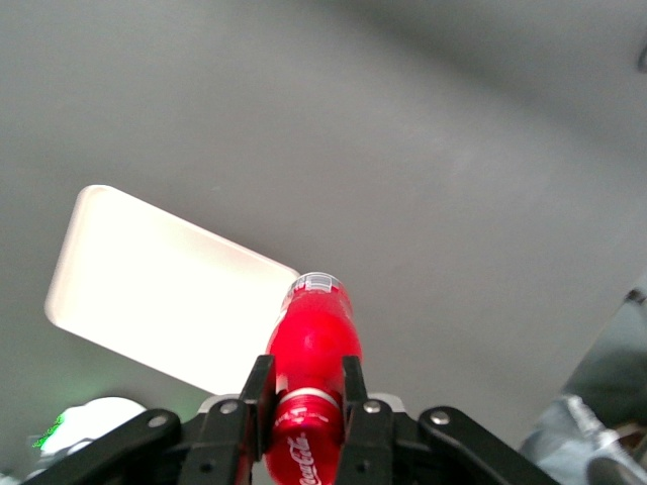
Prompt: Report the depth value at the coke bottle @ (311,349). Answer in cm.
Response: 17.0 cm

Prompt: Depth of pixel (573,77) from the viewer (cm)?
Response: 54.5 cm

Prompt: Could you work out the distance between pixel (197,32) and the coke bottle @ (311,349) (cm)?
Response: 53.4 cm

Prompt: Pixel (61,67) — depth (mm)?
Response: 556 mm

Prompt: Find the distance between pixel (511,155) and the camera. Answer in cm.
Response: 57.2 cm

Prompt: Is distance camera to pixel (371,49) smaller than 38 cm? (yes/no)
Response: No

